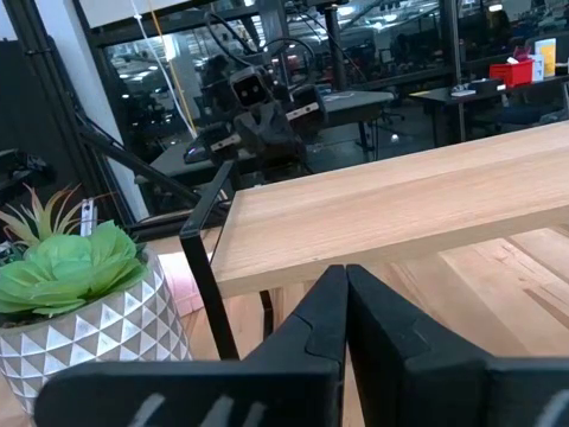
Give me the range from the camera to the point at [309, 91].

57.8cm

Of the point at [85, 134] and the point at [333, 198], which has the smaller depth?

The point at [333, 198]

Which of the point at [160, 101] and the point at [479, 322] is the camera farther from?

The point at [160, 101]

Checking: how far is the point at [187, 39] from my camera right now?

355.8cm

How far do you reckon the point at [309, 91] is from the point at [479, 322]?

39.3cm

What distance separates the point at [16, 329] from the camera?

27.1cm

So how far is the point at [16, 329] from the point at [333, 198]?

24.4cm

